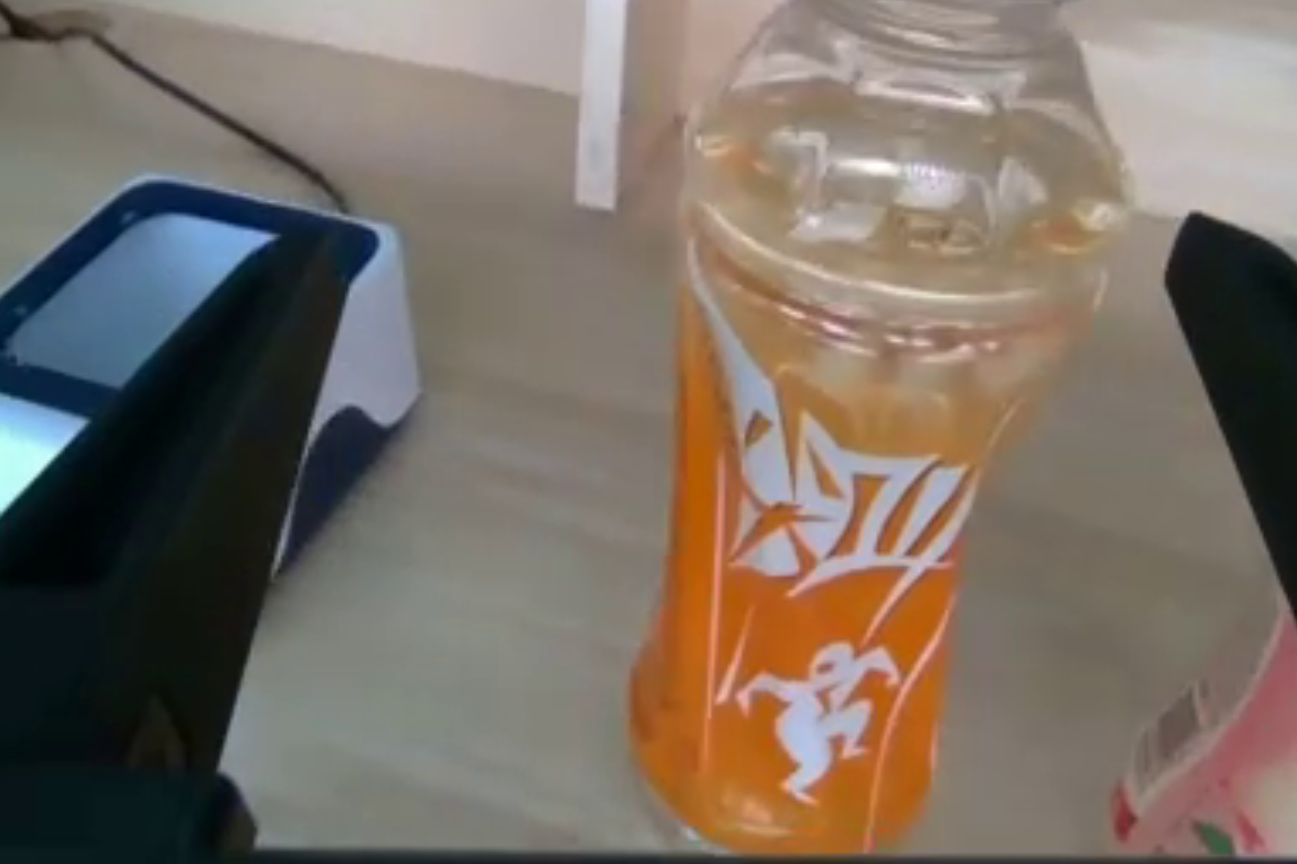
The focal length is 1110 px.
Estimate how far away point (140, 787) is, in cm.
6.3
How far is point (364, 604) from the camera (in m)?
0.298
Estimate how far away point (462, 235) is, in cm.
44.8
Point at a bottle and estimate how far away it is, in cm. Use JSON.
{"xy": [902, 184], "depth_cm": 14.2}
